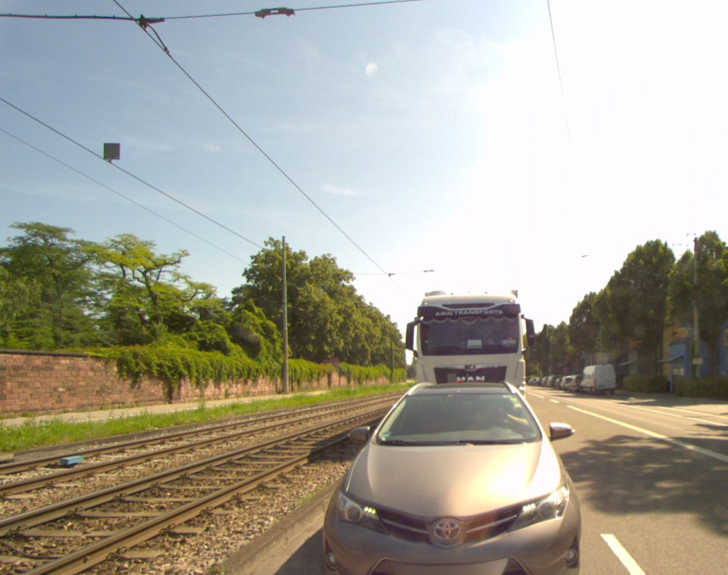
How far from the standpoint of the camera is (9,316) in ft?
112

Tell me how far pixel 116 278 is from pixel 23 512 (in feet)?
139

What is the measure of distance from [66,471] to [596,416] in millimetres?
14705

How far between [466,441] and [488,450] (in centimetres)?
161

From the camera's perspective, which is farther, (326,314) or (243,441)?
(326,314)

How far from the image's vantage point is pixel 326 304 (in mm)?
51988

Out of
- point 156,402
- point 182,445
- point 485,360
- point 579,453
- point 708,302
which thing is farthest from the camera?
point 708,302

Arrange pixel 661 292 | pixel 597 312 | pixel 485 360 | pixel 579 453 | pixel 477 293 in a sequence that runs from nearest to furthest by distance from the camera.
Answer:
1. pixel 579 453
2. pixel 485 360
3. pixel 477 293
4. pixel 661 292
5. pixel 597 312

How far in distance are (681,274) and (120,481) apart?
109 ft

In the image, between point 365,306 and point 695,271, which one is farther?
point 365,306

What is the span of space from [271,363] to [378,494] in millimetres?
31946

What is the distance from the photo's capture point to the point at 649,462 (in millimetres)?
6946

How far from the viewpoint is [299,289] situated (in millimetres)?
53897

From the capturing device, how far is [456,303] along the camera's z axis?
10.4 meters

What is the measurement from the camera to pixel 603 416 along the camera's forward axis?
591 inches

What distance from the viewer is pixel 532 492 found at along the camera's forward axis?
273 centimetres

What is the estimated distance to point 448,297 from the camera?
1103cm

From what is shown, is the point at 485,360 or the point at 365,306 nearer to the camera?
the point at 485,360

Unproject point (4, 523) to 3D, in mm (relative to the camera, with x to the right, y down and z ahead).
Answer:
(-4098, 2834, 6273)

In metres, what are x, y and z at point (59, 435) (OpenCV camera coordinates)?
(-6.49, 3.39, 11.84)

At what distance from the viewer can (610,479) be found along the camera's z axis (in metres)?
6.01

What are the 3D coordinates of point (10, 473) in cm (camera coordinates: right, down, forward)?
(-563, 315, 892)

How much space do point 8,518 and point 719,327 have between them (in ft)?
110
